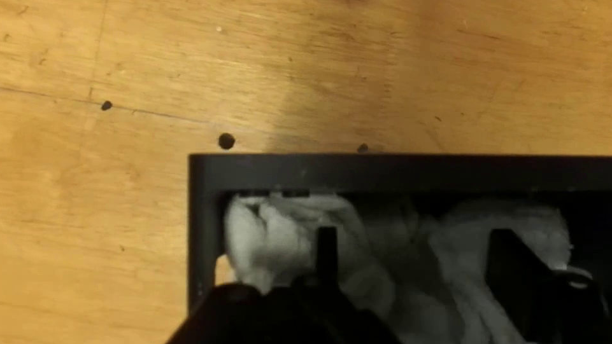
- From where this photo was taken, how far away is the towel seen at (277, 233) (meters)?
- Around 0.158 m.
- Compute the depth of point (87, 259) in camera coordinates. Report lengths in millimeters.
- 267 mm or so.
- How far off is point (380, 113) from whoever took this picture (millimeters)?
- I'd estimate 268 mm.
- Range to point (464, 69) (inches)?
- It's about 10.6 in away.
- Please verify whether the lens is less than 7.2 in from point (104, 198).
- nope
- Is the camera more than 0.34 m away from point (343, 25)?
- nope
